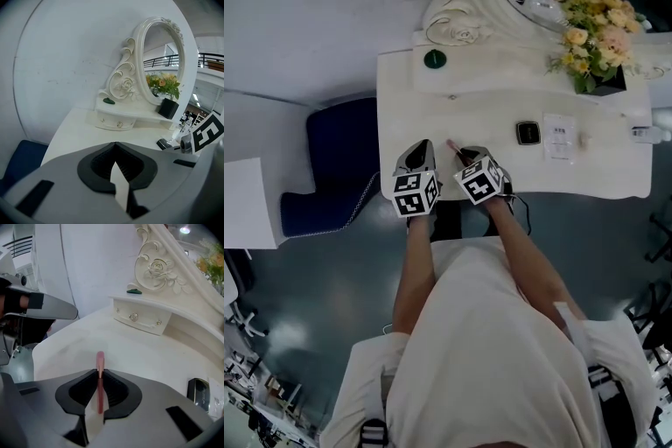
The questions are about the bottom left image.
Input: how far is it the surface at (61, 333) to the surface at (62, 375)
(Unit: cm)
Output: Approx. 16.1cm.
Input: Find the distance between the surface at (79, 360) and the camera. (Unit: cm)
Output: Approx. 12.6cm.
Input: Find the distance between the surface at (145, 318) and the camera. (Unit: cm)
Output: Approx. 16.9cm.
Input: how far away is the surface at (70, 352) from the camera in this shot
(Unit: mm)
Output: Approx. 141mm.
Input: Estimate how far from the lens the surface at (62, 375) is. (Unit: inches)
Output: Approx. 3.9in.
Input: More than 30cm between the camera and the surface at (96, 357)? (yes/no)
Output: No.
